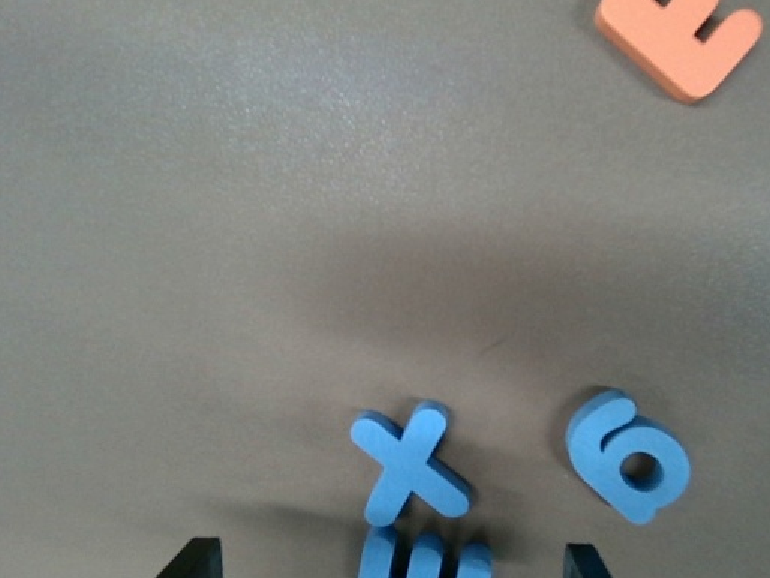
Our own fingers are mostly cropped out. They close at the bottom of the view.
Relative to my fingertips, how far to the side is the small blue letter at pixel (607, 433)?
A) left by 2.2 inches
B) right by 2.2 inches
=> B
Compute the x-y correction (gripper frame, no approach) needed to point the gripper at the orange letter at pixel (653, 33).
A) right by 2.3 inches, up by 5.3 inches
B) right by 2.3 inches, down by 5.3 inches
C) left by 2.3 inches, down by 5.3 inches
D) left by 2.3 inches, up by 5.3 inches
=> A
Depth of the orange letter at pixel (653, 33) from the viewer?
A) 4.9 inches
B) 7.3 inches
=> A
